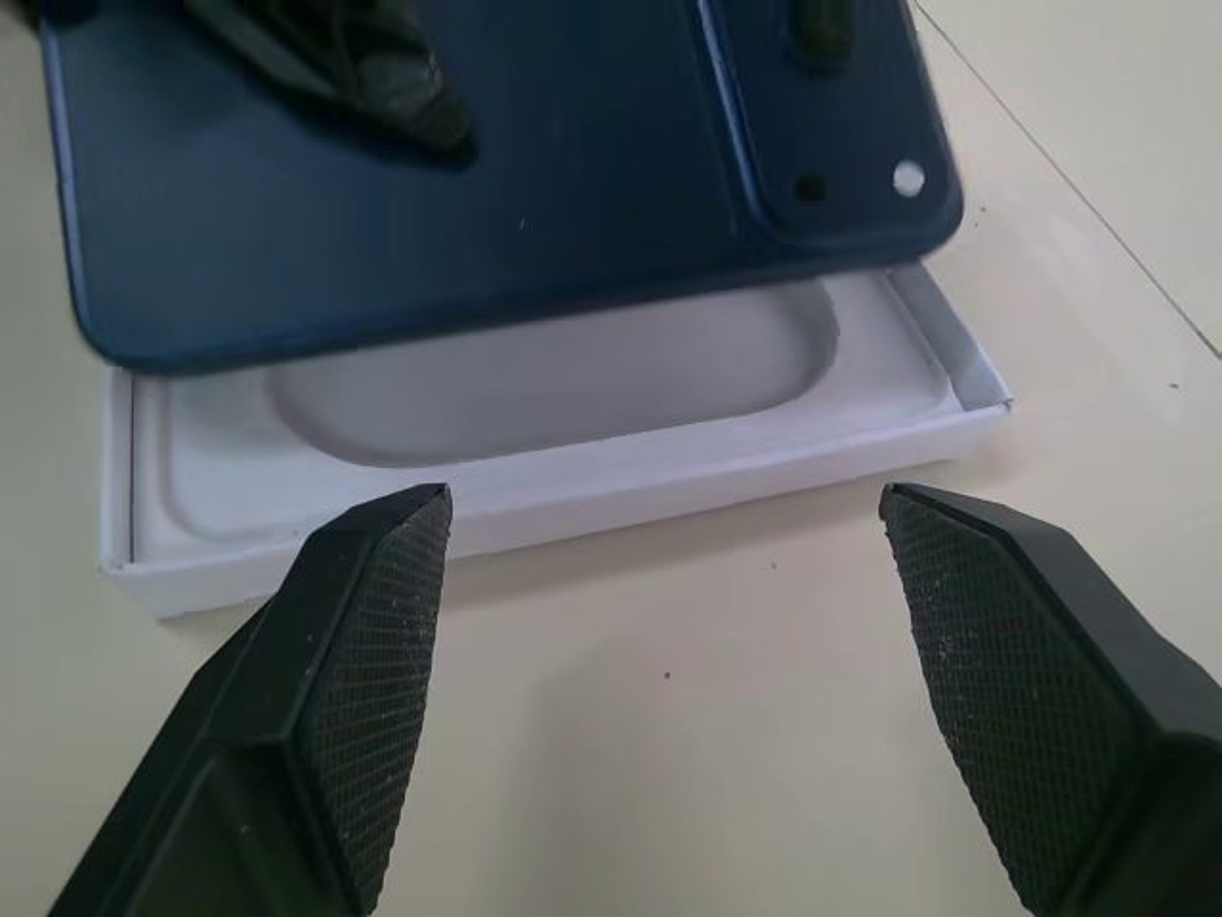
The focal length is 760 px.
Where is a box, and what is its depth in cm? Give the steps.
Pixel: (571, 449)
Opposite edges: (102, 498), (1001, 380)
Apparent size = sqrt((1001 - 102)**2 + (498 - 380)**2) = 907 px
True size ~ 20.1 cm
Depth = focal length * true size / apparent size = 760 * 20.1 / 907 = 16.8 cm
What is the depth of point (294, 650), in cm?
6.3
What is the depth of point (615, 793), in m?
0.136
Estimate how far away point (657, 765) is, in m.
0.140
